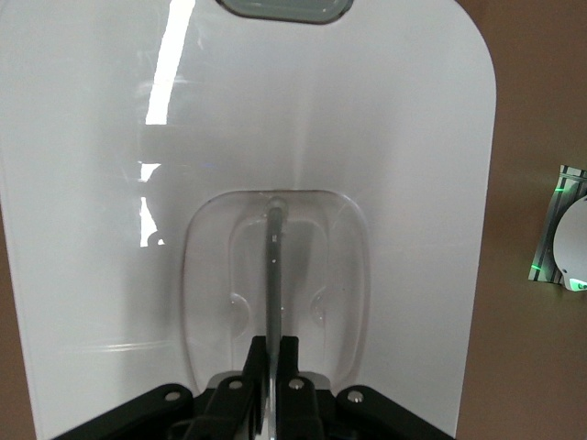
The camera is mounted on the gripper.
Pixel (395,421) appears at a camera distance of ninety-eight millimetres.
A string stretched from pixel (312,400) to pixel (395,421) would measure twenty-five millimetres.
The image puts pixel (487,56) at a depth of one hundred ninety-nine millimetres.
